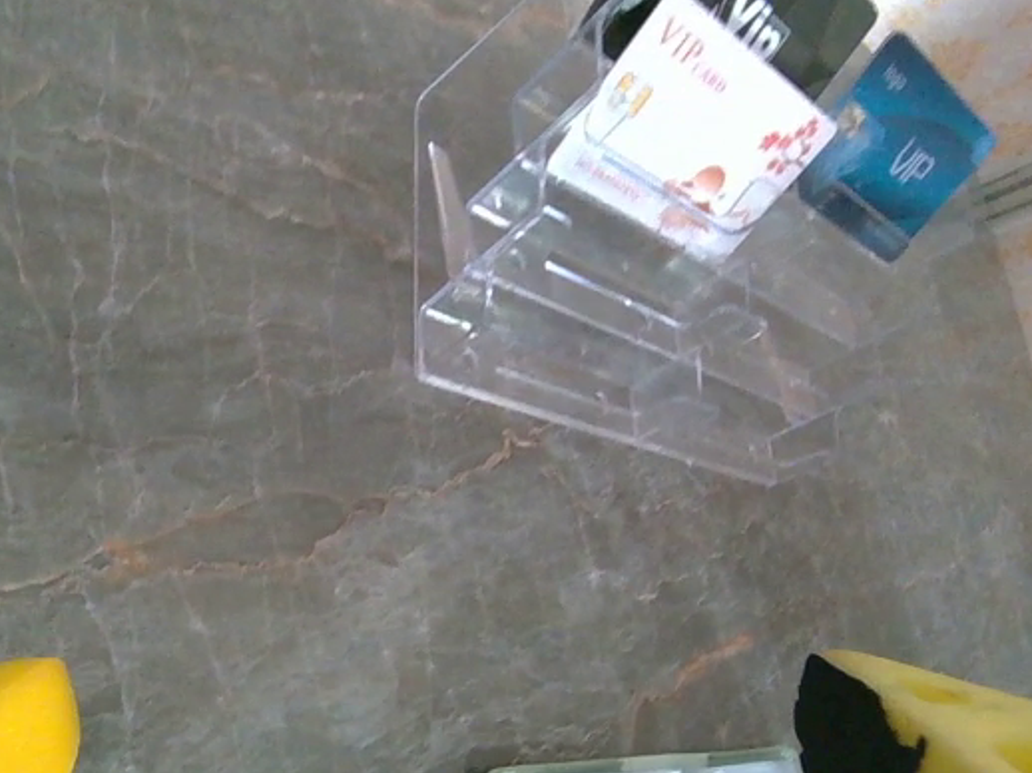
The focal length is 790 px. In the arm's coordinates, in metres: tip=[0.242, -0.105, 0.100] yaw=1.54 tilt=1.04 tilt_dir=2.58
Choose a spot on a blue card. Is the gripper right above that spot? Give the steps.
Blue card: at (911, 142)
Going straight down, the gripper lands at: (145, 707)
Offset right in the image ≈ 0.208 m
Offset up in the image ≈ 0.185 m
Image right, in the arm's axes = (cos(yaw), sin(yaw)) = (cos(1.54), sin(1.54)) = (0.031, 1.000)
Image up, in the arm's axes = (-sin(yaw), cos(yaw)) = (-1.000, 0.031)
Move = offset right × image right + offset up × image up = 0.208 × (0.031, 1.000) + 0.185 × (-1.000, 0.031) = (-0.179, 0.214) m
New position = tip + move = (0.242, -0.105) + (-0.179, 0.214) = (0.063, 0.109) m
Length of the move = √((-0.179)² + 0.214²) = 0.279 m
Lined up (within 0.02 m)? 0.279 ≥ 0.02, so no
